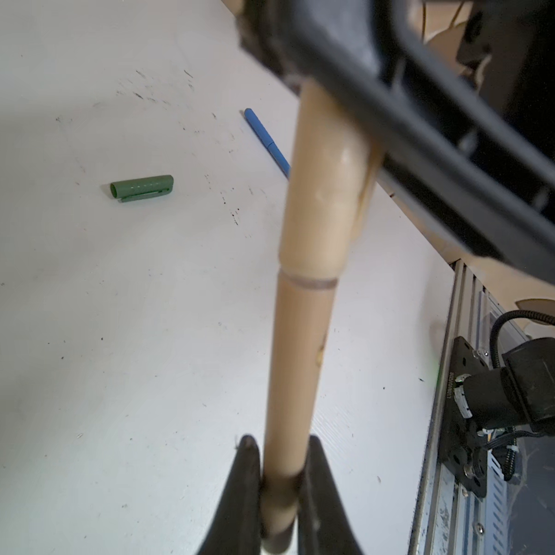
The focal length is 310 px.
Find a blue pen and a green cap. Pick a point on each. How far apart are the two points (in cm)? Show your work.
Blue pen: pixel (251, 118), depth ≈ 42.8 cm
Green cap: pixel (146, 188), depth ≈ 28.2 cm
Difference across the image ≈ 15.2 cm
Depth difference = 42.8 - 28.2 = 14.6 cm
Distance = sqrt(difference across the image^2 + depth difference^2) = sqrt(15.2^2 + 14.6^2) = 21.1 cm
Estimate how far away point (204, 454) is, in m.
0.222
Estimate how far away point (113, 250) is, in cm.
25.1
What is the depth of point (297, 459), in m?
0.076
